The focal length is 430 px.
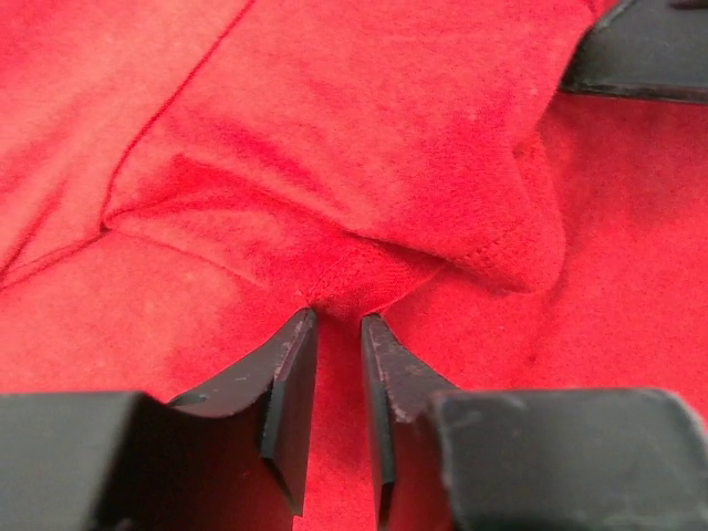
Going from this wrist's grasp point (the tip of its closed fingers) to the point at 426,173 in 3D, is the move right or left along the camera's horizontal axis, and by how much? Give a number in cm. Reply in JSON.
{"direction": "right", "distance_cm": 2.6}

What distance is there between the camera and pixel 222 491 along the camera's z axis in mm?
66

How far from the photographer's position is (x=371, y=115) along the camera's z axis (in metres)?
0.134

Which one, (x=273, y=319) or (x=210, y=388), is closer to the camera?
(x=210, y=388)

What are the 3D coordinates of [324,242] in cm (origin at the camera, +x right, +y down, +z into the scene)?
(-1.1, -1.0, 14.8)

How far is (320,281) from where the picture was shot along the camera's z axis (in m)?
0.147

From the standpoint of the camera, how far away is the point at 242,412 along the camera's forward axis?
0.071 meters

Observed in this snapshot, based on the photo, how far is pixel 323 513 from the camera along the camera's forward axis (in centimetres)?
15.9

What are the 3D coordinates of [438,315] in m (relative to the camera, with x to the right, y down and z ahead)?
(0.029, 0.016, 0.154)

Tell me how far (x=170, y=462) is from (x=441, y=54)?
5.06 inches

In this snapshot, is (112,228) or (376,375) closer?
(376,375)

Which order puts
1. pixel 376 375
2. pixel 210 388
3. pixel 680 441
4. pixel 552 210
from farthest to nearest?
1. pixel 552 210
2. pixel 376 375
3. pixel 210 388
4. pixel 680 441

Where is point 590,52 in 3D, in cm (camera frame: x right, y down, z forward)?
(6.8, -6.4, 12.6)

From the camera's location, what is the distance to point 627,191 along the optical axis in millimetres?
151

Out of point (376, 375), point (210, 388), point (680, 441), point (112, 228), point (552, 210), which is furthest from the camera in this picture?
point (112, 228)

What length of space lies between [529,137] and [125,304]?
0.149 meters

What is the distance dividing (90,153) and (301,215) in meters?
0.075

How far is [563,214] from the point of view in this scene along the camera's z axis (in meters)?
0.151

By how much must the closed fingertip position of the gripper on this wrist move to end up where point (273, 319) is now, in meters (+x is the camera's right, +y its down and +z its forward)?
(-0.024, 0.001, 0.006)

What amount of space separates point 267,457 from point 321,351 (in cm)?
7.2

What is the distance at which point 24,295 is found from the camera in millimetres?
159

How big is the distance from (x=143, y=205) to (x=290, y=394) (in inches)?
3.56

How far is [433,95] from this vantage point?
0.422 ft

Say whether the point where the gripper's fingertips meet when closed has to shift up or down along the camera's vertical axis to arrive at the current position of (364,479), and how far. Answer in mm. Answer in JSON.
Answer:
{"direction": "down", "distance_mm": 60}

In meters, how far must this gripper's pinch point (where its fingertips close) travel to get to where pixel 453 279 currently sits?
0.042

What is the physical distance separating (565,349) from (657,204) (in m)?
0.060
